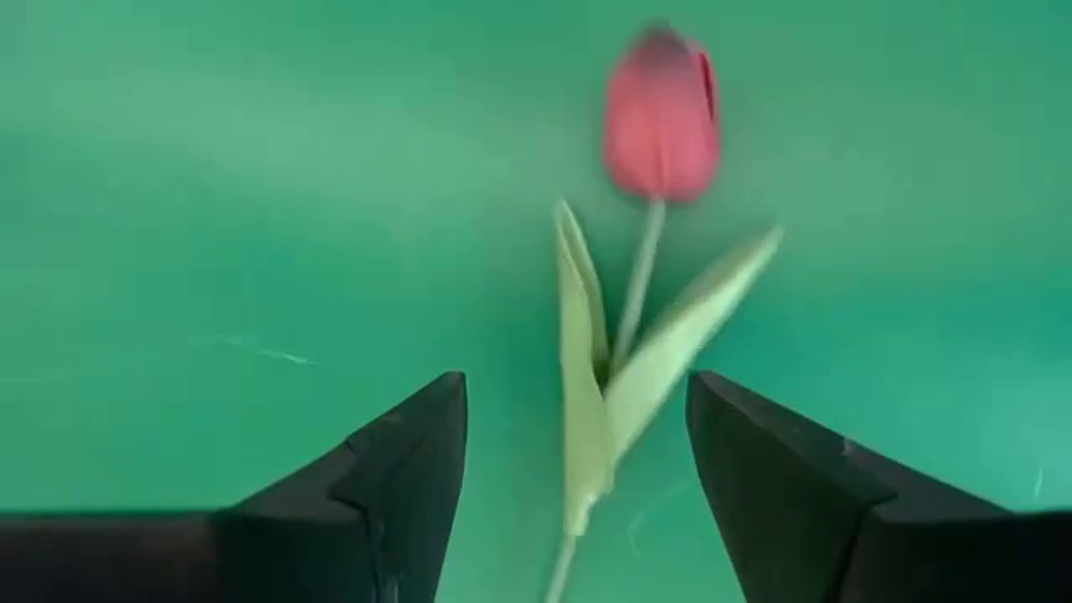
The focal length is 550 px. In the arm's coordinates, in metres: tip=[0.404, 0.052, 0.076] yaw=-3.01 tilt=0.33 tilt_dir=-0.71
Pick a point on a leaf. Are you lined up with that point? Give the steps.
Leaf: at (694, 319)
Where the gripper would land: (615, 328)
Gap right in the image ≈ 0.025 m
Gap up in the image ≈ 0.005 m
Image right, in the arm's axes = (cos(yaw), sin(yaw)) = (cos(-3.01), sin(-3.01)) = (-0.991, -0.131)
Image up, in the arm's axes = (-sin(yaw), cos(yaw)) = (0.131, -0.991)
Move = gap right * image right + gap up * image up = 0.025 * (-0.991, -0.131) + 0.005 * (0.131, -0.991) = (-0.024, -0.008) m
New position = tip + move = (0.404, 0.052) + (-0.024, -0.008) = (0.380, 0.044) m
Length of the move = sqrt((-0.024)^2 + (-0.008)^2) = 0.025 m
Lined up (within 0.02 m)? 0.025 >= 0.02, so no
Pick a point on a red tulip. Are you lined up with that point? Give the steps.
Red tulip: at (660, 149)
Where the gripper would land: (615, 328)
Gap right in the image ≈ 0.013 m
Gap up in the image ≈ 0.055 m
Image right, in the arm's axes = (cos(yaw), sin(yaw)) = (cos(-3.01), sin(-3.01)) = (-0.991, -0.131)
Image up, in the arm's axes = (-sin(yaw), cos(yaw)) = (0.131, -0.991)
Move = gap right * image right + gap up * image up = 0.013 * (-0.991, -0.131) + 0.055 * (0.131, -0.991) = (-0.006, -0.056) m
New position = tip + move = (0.404, 0.052) + (-0.006, -0.056) = (0.398, -0.004) m
Length of the move = sqrt((-0.006)^2 + (-0.056)^2) = 0.056 m
Lined up (within 0.02 m)? 0.056 >= 0.02, so no
